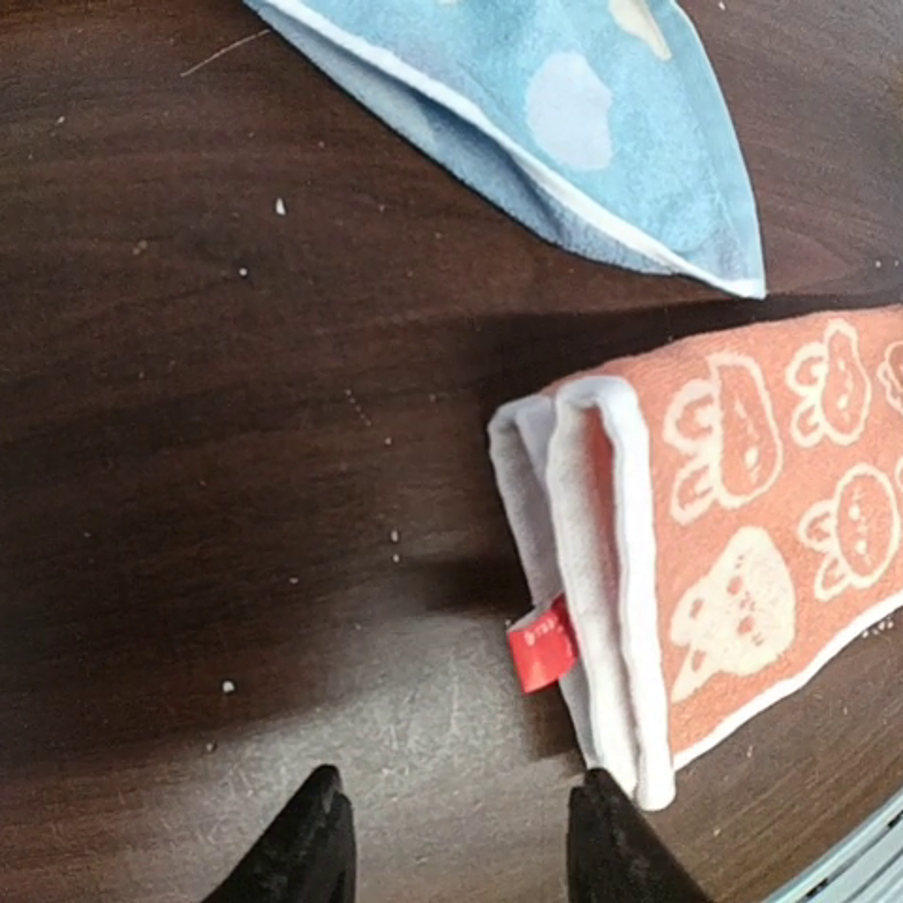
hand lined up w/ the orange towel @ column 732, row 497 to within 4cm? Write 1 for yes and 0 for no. 0
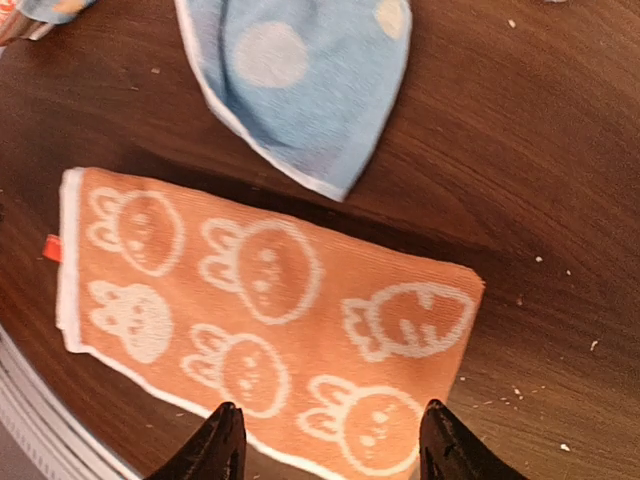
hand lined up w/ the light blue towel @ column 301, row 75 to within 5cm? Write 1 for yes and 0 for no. 0
